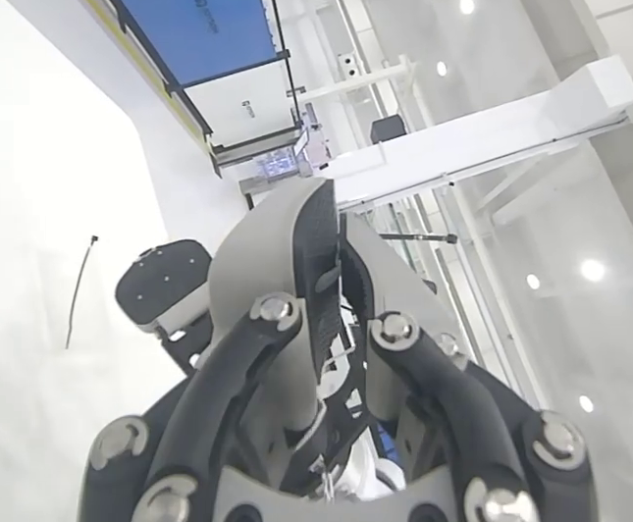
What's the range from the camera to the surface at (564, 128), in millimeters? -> Looks like 2957mm.
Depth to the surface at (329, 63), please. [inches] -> 160.5in.
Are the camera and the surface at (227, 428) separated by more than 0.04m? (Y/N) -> Y
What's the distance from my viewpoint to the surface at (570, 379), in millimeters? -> 4316mm from the camera.
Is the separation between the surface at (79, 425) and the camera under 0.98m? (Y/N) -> Y
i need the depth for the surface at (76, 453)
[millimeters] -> Roughly 393mm from the viewpoint.
